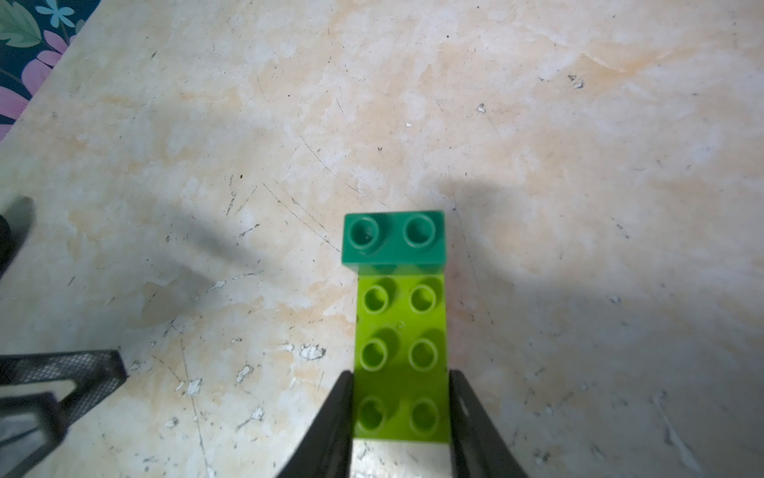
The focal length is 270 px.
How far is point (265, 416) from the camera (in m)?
0.14
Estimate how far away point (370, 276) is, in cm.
9.5
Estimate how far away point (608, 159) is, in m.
0.14
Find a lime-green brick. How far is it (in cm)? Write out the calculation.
Location: (401, 332)
Edges: (354, 360), (447, 357)
Apparent span = sqrt((447 - 354)**2 + (360 - 357)**2) = 93 px
True span ~ 3.0 cm
Depth = focal length * true span / apparent span = 270 * 3.0 / 93 = 8.7 cm
